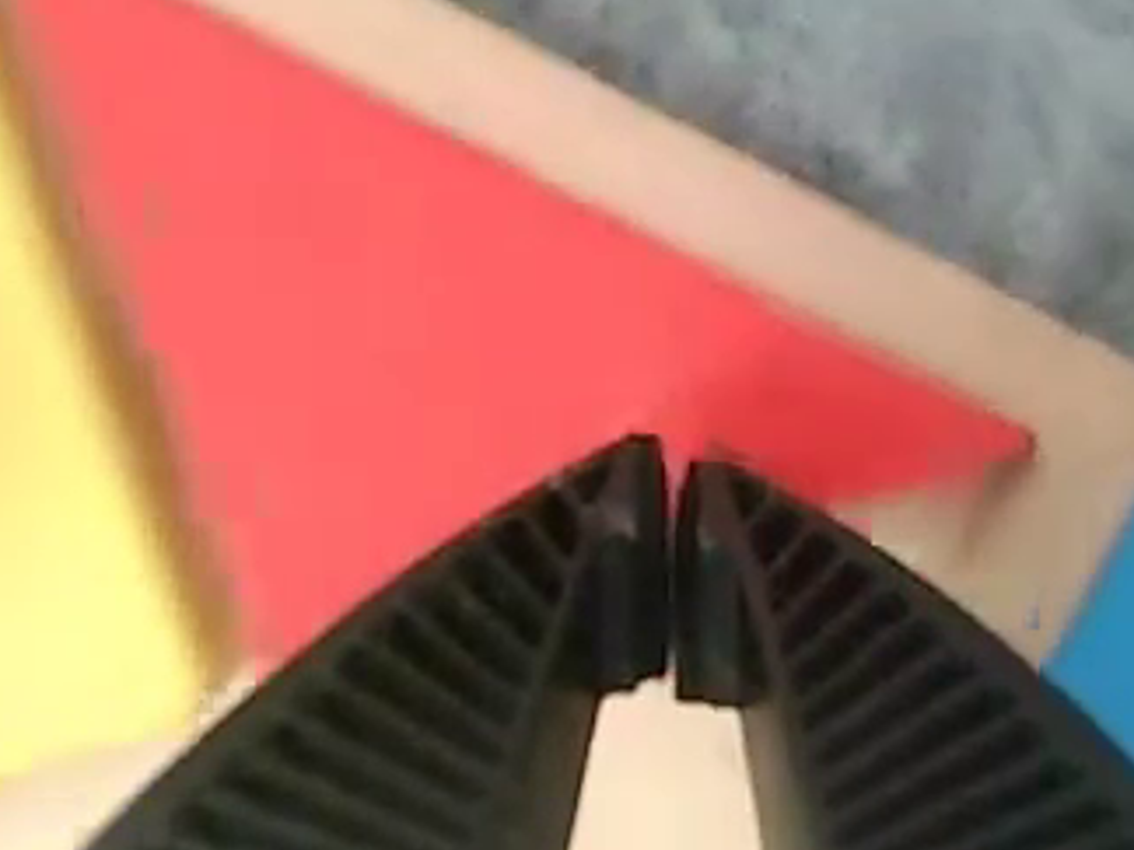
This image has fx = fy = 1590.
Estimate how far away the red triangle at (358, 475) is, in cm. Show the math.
Real span ~ 4.8 cm
Edge pixels: (263, 662), (517, 167)
Apparent span = sqrt((517 - 263)**2 + (662 - 167)**2) = 556 px
Depth = focal length * real span / apparent span = 1590 * 4.8 / 556 = 13.7 cm
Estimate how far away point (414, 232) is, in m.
0.133
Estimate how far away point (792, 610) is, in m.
0.107
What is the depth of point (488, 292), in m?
0.134
